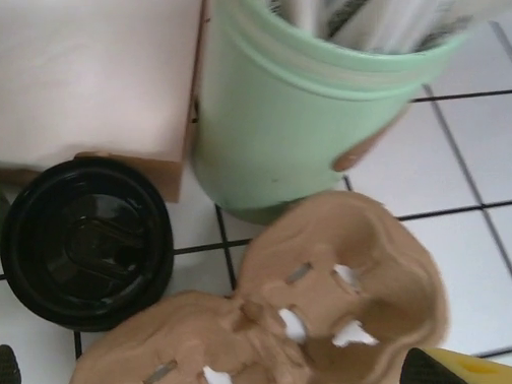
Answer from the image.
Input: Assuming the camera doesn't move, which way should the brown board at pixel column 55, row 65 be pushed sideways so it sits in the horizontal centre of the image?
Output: Right.
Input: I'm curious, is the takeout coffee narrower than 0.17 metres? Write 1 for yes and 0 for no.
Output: 1
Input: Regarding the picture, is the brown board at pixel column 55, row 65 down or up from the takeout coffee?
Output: Up.
